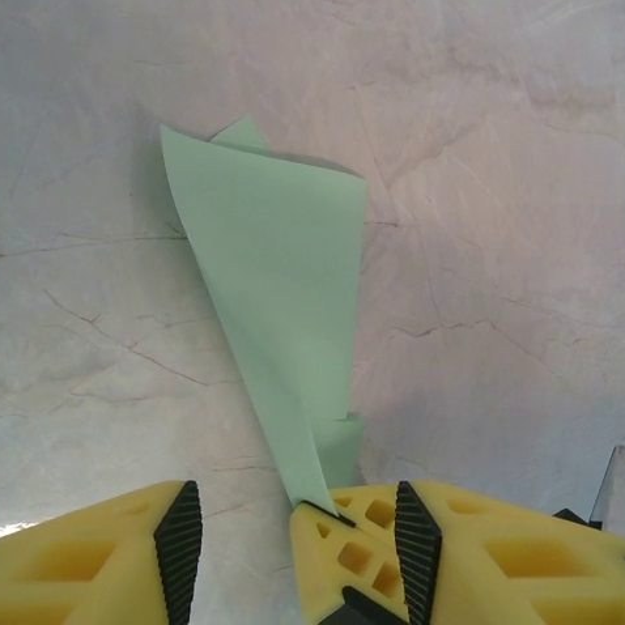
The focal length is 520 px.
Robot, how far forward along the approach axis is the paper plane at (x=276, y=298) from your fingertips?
107 millimeters
